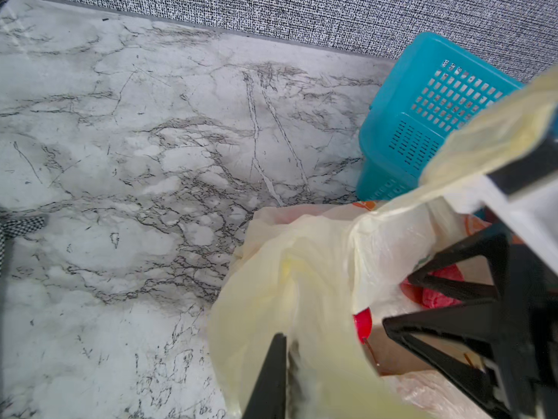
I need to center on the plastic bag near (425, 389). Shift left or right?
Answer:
Right
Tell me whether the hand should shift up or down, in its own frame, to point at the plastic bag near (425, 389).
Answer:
Down
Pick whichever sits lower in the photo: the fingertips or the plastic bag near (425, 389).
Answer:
The plastic bag near (425, 389)
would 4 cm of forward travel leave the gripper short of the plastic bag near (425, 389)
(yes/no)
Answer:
Yes
